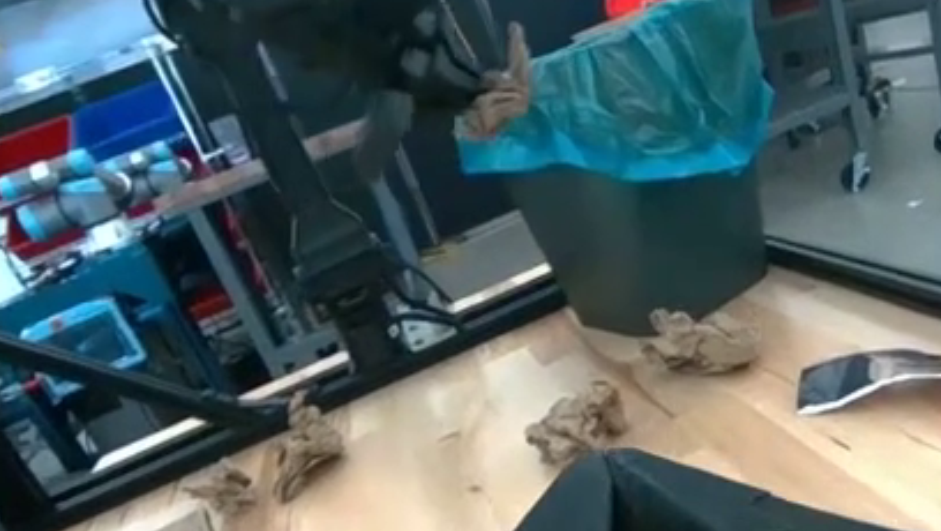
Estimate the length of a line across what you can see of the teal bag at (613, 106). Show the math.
Actual size ~ 10.3 cm
Opposite edges: (599, 35), (627, 178)
Size in the image = sqrt((627 - 599)**2 + (178 - 35)**2) = 146 px
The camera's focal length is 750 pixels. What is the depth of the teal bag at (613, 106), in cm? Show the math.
Depth = focal length * actual size / size in the image = 750 * 10.3 / 146 = 52.9 cm
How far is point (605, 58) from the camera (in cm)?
53.7
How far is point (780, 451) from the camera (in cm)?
42.3
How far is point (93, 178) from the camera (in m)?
2.496
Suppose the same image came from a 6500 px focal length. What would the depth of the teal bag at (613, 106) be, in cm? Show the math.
Depth = focal length * actual size / size in the image = 6500 * 10.3 / 146 = 458.6 cm
